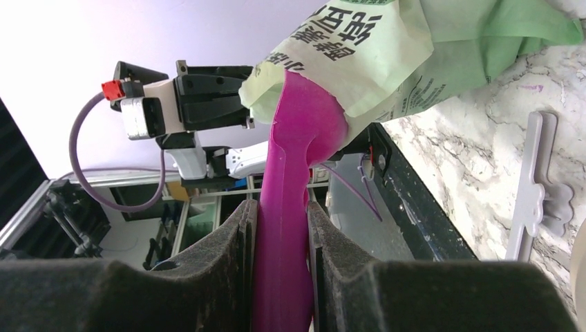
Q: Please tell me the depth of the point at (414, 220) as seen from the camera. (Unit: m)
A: Around 0.482m.
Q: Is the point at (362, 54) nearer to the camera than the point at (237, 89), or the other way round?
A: The point at (362, 54).
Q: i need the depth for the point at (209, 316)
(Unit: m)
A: Around 0.061m.
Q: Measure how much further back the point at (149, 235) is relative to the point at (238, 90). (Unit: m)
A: Around 2.612m.
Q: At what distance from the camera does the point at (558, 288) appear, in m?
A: Around 0.247m.
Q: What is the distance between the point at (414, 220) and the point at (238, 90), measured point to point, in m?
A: Around 0.341m.
